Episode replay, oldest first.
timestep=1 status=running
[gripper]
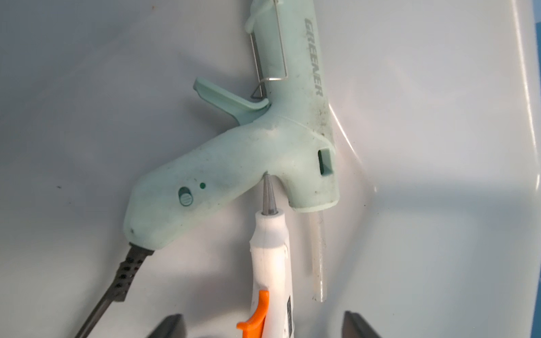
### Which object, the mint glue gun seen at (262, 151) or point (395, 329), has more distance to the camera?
point (395, 329)

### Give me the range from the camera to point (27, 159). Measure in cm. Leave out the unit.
9.9

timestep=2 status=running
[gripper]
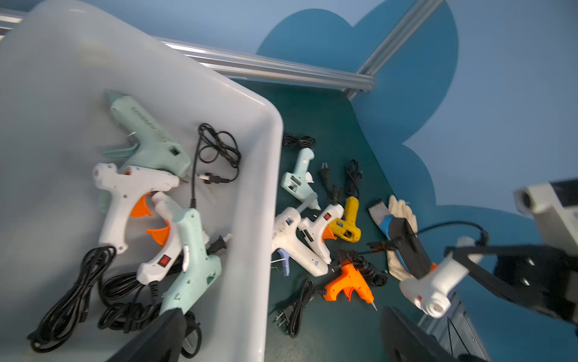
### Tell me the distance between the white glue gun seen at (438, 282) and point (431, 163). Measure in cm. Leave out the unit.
46.3

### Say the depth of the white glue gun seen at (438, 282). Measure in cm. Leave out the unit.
25.9

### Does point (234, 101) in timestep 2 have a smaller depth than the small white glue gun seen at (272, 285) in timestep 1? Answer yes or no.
no

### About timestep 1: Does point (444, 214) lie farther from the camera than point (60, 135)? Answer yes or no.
yes

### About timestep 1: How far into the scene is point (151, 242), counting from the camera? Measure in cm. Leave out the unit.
10.8

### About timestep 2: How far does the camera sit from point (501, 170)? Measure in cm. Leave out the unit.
49.9

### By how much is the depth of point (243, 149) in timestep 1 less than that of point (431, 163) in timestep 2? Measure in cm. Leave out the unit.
47.5

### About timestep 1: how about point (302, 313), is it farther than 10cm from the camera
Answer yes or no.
yes

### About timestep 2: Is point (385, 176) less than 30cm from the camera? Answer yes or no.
no

